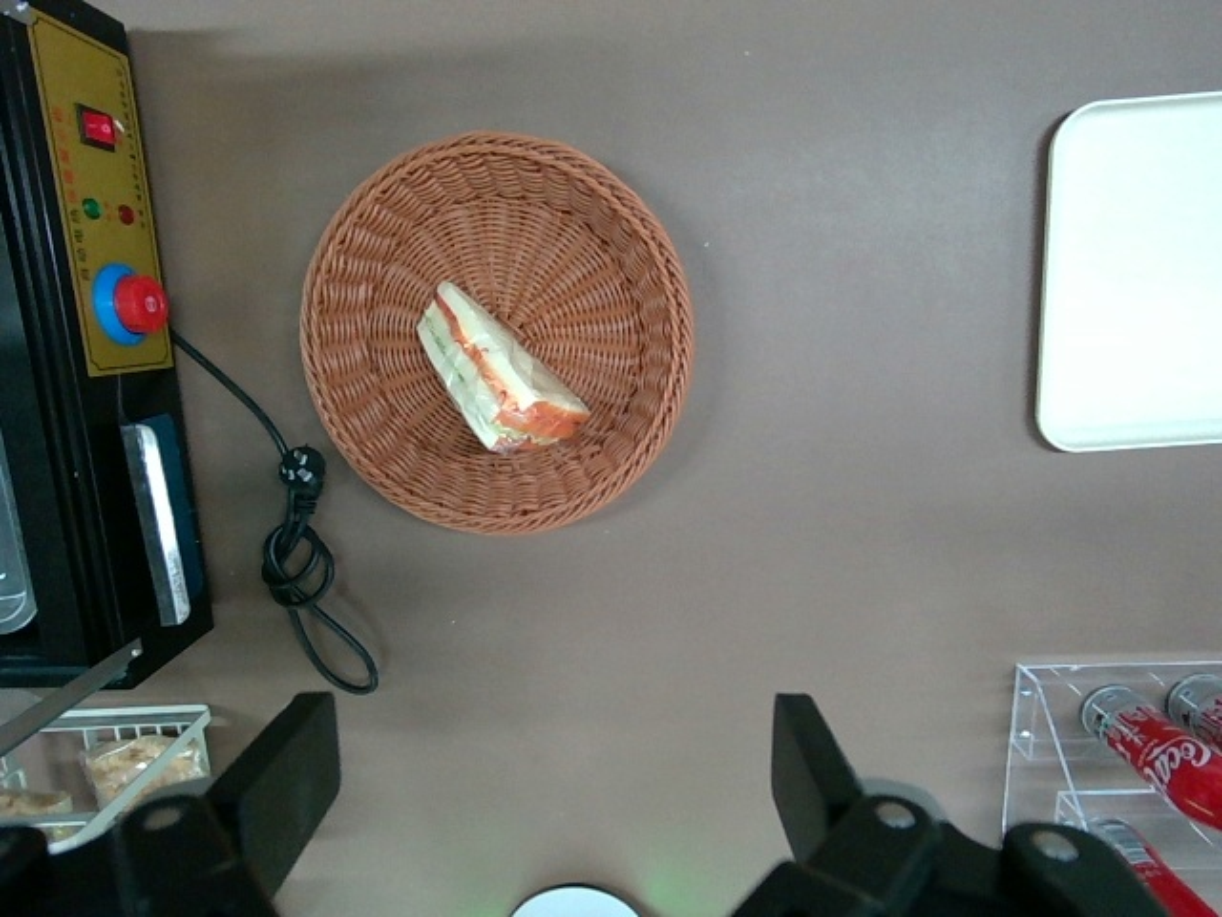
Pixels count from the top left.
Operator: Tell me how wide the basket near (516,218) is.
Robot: 28.8 cm
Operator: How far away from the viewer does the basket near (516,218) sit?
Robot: 56.7 cm
